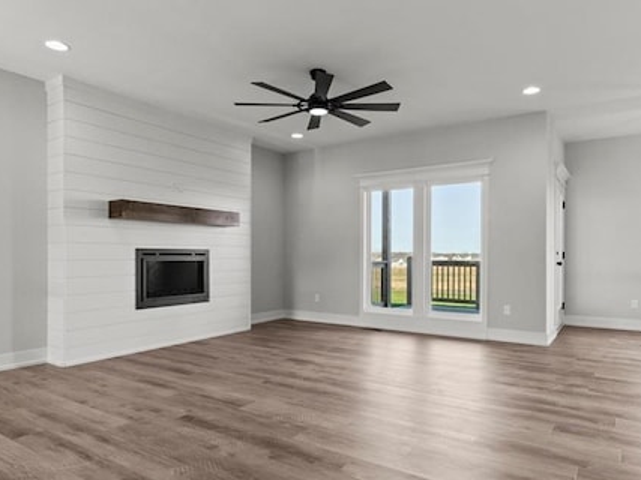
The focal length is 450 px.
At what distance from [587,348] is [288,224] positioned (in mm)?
4784

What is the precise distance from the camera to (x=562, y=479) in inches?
81.6

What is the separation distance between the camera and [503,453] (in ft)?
7.74

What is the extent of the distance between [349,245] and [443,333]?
2.01 metres

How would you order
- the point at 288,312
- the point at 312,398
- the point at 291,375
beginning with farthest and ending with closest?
the point at 288,312 → the point at 291,375 → the point at 312,398

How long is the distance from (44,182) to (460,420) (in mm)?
4476

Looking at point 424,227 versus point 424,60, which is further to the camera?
point 424,227

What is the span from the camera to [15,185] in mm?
4414

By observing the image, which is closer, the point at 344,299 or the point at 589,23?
the point at 589,23

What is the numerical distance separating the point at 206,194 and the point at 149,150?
3.09 ft

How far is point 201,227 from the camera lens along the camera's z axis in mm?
5885

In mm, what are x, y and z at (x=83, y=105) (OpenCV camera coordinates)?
(-2437, -1371, 4691)

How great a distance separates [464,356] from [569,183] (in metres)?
3.86

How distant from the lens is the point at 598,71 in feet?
13.8

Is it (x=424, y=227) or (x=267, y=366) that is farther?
(x=424, y=227)

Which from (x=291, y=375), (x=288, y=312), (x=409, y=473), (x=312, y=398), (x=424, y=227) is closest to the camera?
(x=409, y=473)

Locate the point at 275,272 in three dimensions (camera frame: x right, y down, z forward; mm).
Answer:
(-771, 566, 7643)

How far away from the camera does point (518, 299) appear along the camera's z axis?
5524 millimetres

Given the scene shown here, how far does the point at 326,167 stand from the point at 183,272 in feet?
9.65

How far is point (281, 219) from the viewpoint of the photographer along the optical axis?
25.6 ft

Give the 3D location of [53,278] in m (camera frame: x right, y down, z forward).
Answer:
(-2.69, 0.39, 4.53)

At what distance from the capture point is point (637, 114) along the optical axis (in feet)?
18.1

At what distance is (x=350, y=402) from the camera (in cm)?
323
